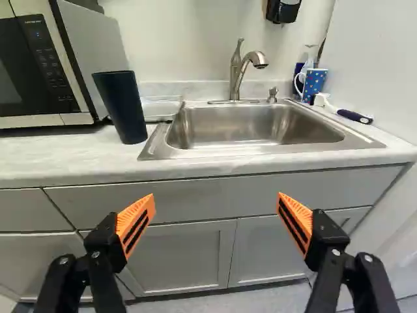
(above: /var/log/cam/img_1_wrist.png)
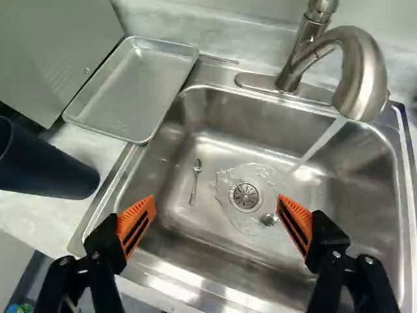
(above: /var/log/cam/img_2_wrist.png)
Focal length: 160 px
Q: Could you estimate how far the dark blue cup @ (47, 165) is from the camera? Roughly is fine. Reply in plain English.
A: Around 21 centimeters.
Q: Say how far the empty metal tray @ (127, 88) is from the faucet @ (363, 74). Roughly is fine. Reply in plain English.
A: I'd say 48 centimeters.
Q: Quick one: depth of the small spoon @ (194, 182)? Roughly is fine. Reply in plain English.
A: It's about 54 centimeters away.
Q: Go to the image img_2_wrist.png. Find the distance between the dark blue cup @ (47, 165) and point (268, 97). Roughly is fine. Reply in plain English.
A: Just about 45 centimeters.
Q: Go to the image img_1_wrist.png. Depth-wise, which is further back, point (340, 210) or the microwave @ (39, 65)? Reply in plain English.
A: Farther: point (340, 210)
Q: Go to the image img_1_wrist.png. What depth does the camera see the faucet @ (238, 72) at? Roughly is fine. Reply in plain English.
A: I'd say 65 centimeters.
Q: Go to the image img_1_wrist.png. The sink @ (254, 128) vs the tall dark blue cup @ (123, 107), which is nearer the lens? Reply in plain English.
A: The tall dark blue cup is in front.
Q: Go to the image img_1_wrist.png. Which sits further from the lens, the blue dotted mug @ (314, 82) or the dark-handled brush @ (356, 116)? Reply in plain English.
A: The more distant is the blue dotted mug.
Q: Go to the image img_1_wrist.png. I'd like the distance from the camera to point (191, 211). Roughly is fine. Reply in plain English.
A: About 41 centimeters.
